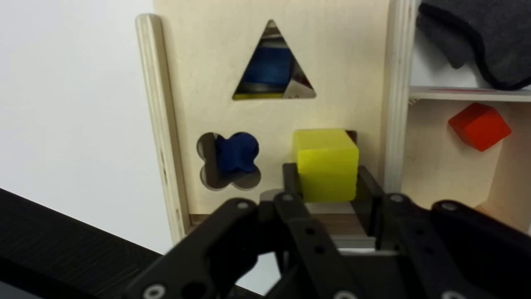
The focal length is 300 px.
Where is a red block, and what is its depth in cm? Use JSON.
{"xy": [480, 127], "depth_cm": 26.1}
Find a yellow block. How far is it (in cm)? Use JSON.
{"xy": [325, 148], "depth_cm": 15.5}
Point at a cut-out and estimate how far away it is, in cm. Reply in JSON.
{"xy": [274, 78], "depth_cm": 25.4}
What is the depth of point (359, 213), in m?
0.152
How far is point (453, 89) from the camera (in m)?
0.256
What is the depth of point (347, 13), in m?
0.157
